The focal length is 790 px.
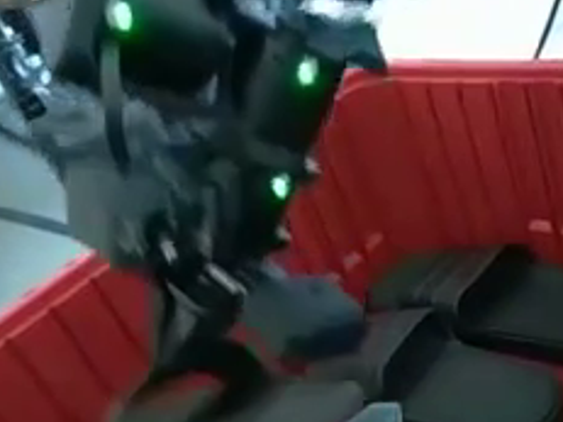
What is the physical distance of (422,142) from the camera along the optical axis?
0.681m

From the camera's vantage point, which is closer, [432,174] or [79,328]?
[79,328]

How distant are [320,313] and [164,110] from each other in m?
0.117

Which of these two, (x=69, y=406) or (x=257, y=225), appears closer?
(x=257, y=225)

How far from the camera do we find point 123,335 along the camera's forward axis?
56.8 centimetres

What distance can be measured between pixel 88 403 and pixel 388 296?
25.4 cm

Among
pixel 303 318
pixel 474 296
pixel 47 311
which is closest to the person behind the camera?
pixel 303 318

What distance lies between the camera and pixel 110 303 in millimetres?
562

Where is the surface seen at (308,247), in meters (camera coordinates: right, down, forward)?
(0.024, 0.031, 0.673)

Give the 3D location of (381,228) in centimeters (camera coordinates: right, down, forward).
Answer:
(9.2, 1.6, 72.5)

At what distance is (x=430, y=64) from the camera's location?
25.64 inches

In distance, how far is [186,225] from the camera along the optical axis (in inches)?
14.85

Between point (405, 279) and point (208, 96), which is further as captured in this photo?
point (405, 279)

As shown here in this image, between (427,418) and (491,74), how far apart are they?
0.266 m

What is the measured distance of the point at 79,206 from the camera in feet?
1.293

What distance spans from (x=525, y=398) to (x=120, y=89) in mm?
335

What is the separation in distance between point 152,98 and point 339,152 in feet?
1.045

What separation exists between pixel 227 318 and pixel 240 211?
7.0 centimetres

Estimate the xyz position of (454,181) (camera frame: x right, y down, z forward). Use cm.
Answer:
(14.9, -2.6, 67.6)

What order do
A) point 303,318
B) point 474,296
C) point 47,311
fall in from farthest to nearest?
point 474,296, point 47,311, point 303,318

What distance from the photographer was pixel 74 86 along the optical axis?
37.5 centimetres

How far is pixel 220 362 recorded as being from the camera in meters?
0.468

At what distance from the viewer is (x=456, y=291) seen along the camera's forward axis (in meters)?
0.618
